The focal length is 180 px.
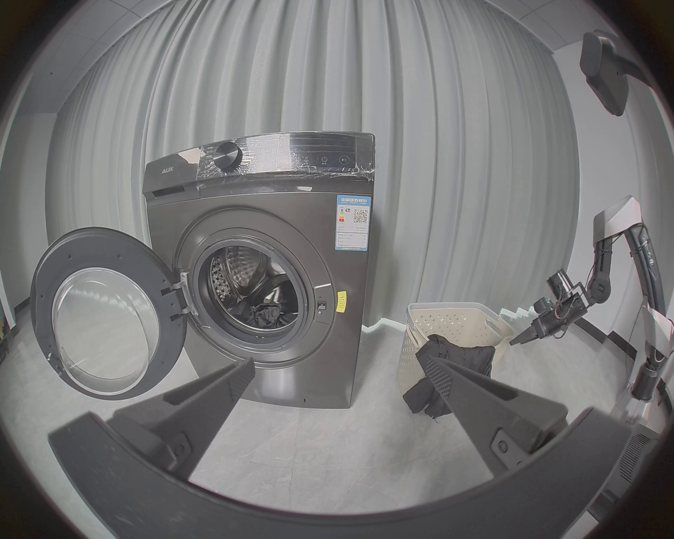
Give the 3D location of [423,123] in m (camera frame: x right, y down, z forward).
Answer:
(0.444, -0.746, 0.729)

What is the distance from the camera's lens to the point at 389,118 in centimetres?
70.2

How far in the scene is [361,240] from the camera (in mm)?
374

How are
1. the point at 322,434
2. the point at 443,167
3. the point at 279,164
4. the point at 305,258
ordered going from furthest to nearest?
the point at 443,167
the point at 322,434
the point at 305,258
the point at 279,164

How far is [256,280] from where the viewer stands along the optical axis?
741 mm

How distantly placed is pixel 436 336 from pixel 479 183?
93.6 cm

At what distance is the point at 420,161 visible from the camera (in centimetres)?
80.6

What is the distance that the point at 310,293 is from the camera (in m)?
0.425

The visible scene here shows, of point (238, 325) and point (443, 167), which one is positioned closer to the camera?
point (238, 325)

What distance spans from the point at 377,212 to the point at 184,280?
2.726 ft

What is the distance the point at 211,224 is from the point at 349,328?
16.44 inches

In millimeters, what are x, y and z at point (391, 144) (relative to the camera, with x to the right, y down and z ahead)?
(264, -598, 753)

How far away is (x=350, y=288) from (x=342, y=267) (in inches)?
2.14

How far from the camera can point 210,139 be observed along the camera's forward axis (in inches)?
28.68

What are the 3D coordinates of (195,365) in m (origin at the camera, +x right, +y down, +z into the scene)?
(-0.524, 0.359, 0.522)

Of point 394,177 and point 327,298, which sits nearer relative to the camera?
point 327,298

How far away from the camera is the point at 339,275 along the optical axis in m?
0.399

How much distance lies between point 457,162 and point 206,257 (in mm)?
1172

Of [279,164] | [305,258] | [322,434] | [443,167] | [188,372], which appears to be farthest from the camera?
[443,167]

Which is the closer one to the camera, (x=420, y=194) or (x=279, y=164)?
(x=279, y=164)

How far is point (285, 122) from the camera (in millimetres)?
747

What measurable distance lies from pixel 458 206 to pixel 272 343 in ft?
3.519

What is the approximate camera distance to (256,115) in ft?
2.243
